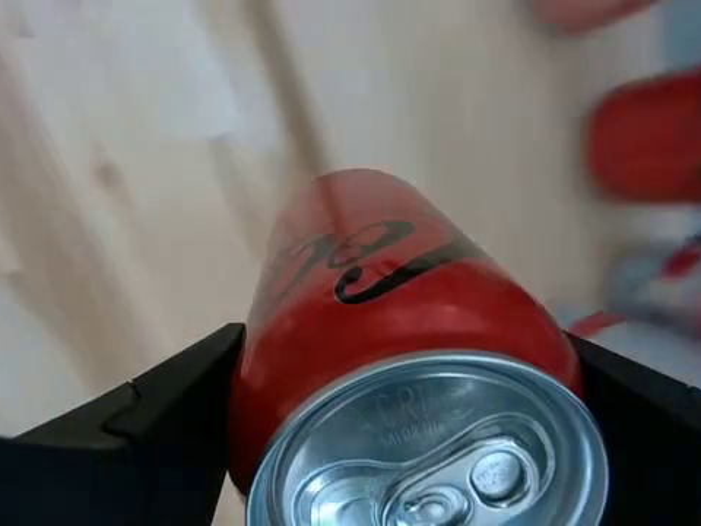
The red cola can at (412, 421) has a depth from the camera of sixty-nine millimetres.
